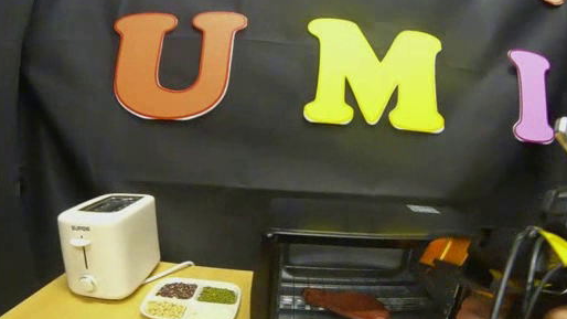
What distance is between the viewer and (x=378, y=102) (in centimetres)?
73.8

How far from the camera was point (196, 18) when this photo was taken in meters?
0.712

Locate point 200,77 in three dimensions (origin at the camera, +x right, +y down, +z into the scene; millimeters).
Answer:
(-174, -199, 715)

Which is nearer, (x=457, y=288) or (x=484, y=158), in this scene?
(x=457, y=288)

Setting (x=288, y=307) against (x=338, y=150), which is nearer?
(x=288, y=307)

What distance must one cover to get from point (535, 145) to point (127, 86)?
3.213 ft

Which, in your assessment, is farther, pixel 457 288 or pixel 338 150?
pixel 338 150

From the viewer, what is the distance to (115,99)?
27.38 inches

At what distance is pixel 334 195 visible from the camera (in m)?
0.720

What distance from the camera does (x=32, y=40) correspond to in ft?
2.003

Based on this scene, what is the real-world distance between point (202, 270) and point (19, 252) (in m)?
0.455

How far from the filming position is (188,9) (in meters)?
0.714

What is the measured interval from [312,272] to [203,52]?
1.799 feet

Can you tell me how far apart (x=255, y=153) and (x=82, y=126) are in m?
0.390

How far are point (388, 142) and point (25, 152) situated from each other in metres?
0.819

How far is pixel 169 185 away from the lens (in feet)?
2.325

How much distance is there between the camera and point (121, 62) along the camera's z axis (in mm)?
691

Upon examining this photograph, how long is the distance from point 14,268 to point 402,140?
37.00 inches

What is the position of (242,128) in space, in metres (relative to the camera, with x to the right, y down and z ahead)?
(-0.084, -0.073, 0.718)

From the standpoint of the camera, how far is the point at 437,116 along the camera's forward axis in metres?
0.740

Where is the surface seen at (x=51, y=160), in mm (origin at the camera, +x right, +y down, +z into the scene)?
(-537, -13, 691)
